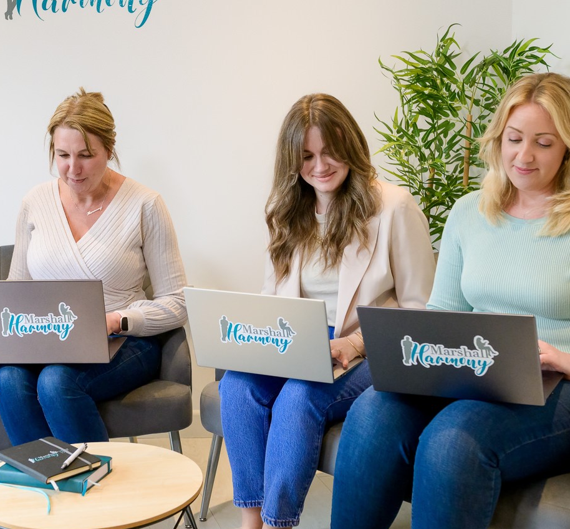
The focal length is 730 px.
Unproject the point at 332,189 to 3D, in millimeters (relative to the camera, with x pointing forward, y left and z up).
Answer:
(1903, -124, 197)

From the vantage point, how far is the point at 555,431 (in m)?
1.37

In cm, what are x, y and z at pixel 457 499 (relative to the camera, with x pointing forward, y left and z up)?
(130, -31, -42)

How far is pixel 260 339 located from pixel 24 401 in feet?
2.22

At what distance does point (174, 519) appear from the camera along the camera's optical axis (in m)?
2.09

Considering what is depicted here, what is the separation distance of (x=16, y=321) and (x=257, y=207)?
117 cm

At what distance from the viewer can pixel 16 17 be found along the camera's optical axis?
2.53 metres

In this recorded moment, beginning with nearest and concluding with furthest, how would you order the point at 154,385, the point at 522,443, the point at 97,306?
the point at 522,443 → the point at 97,306 → the point at 154,385

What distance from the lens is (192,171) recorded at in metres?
2.67

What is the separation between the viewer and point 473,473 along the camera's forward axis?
1.30 m

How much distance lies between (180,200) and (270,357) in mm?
1219

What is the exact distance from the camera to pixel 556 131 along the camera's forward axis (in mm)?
1532

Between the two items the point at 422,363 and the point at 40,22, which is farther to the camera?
the point at 40,22

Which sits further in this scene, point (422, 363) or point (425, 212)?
point (425, 212)

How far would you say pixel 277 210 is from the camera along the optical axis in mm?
1972

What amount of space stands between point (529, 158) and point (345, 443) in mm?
716

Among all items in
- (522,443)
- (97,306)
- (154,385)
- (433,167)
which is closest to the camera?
(522,443)

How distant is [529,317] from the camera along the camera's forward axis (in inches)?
47.4

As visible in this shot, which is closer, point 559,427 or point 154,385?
point 559,427

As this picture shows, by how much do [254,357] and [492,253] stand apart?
0.58 m

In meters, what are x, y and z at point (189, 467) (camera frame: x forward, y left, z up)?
(1.49, 0.19, -0.41)

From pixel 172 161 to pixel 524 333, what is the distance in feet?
5.63

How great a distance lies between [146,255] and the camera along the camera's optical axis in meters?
2.17
